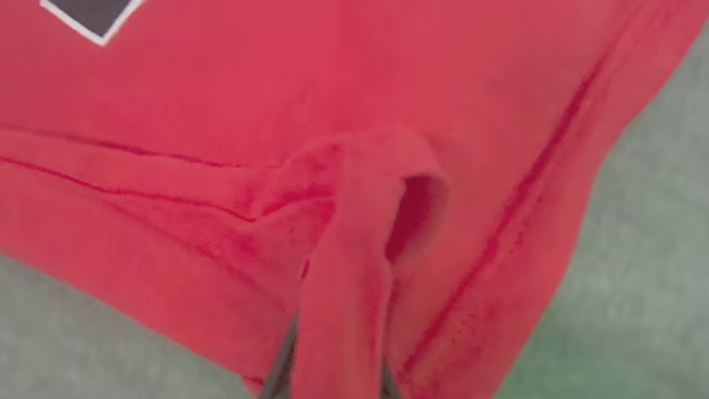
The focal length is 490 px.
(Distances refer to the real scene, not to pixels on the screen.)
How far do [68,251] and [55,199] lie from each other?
1.6cm

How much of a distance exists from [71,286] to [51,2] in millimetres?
95

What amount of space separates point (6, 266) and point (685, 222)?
0.200 metres

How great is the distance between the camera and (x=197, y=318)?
0.422 ft

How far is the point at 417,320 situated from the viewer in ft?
0.392

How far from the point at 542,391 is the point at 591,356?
1.6 cm

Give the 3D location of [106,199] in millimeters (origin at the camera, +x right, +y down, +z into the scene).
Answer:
(-72, 0, 139)

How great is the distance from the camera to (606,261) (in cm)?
13.6

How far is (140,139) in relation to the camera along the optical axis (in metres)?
0.144

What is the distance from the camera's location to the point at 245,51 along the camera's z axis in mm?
151

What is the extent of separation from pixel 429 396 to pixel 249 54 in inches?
4.35

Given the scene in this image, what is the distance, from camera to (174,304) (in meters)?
0.130

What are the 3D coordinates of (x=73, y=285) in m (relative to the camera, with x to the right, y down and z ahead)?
(-0.082, 0.025, 0.136)

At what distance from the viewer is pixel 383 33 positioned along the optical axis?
14.6 centimetres

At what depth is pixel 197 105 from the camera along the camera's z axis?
0.481 feet

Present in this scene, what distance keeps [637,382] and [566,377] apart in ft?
0.059

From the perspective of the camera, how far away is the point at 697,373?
0.127 meters

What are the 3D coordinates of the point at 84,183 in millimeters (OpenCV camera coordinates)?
(-80, -5, 141)
